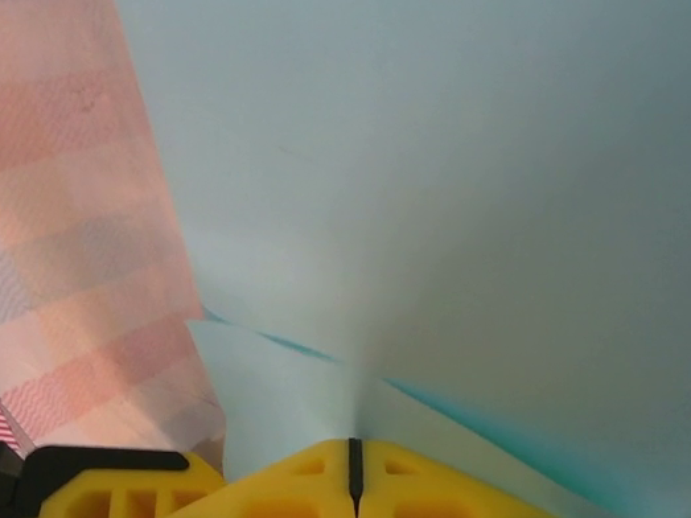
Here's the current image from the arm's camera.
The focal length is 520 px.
- straight-line distance the paper @ x=461, y=153 to the spot at pixel x=87, y=78: 9.6cm.
- 3D dist the spot at pixel x=239, y=448 to the spot at pixel x=241, y=98: 8.4cm.
- farther target (the spot at pixel x=87, y=78, the paper @ x=461, y=153): The spot at pixel x=87, y=78.
